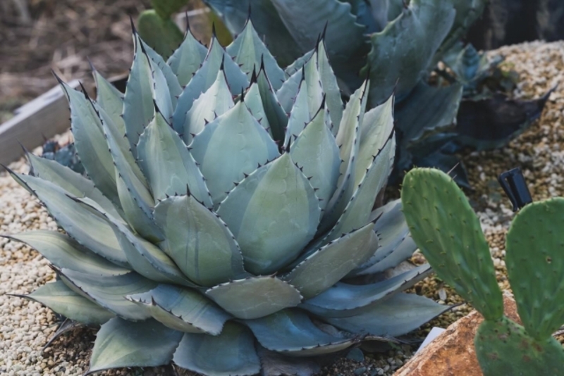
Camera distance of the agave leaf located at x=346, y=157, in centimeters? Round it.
Around 123 centimeters
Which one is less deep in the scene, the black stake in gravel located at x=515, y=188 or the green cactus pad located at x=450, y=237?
The green cactus pad
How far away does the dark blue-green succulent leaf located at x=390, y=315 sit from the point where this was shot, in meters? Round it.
Around 1.21 meters
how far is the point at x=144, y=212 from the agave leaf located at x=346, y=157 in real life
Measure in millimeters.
Around 248 millimeters
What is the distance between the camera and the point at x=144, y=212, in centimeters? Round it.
Around 117 centimeters
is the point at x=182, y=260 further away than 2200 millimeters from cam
No
